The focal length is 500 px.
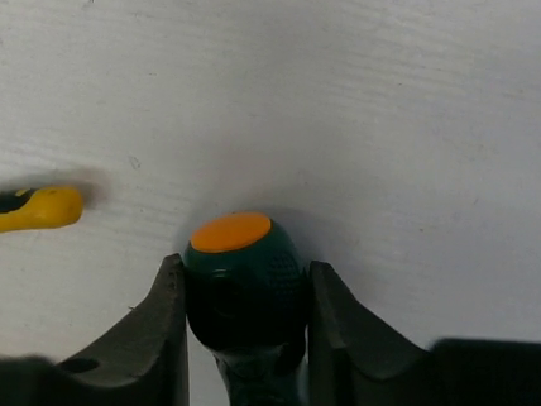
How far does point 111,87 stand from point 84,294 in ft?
0.22

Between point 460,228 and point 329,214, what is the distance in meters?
0.04

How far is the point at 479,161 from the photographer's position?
142 mm

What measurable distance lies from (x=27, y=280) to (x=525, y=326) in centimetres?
15.8

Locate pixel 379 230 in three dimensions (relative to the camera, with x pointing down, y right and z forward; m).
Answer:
(0.008, 0.032, 0.149)

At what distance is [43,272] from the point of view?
15.5cm

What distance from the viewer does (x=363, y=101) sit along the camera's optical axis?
13.8 cm

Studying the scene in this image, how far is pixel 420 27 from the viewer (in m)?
0.13

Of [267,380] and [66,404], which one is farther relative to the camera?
[267,380]

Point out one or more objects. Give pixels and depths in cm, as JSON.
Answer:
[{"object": "green screwdriver", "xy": [247, 323], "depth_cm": 12.4}]

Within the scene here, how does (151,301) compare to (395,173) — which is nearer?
(151,301)

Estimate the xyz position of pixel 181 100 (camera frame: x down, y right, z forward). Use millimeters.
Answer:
(-29, -25, 138)

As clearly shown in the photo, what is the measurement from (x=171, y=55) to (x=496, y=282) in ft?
0.39

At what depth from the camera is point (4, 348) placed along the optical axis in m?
0.16

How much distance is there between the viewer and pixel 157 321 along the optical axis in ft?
0.31

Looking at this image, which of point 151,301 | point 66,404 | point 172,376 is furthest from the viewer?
point 151,301

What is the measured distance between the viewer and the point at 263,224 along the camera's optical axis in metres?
0.13

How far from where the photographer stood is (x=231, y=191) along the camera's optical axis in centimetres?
14.6
